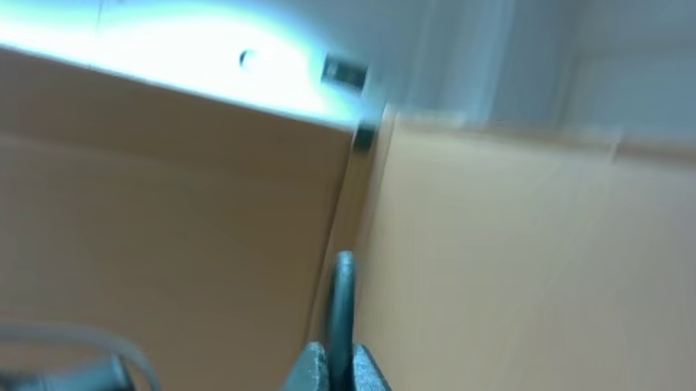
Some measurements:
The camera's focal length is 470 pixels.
Input: Looking at this photo, what's the depth of the flat tan cardboard-like panels at x=140, y=224 (centimetres)? A rough figure will do. Don't use digits.
Output: Eighty-one centimetres.
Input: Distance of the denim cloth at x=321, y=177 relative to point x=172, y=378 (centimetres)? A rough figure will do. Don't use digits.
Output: Not visible.
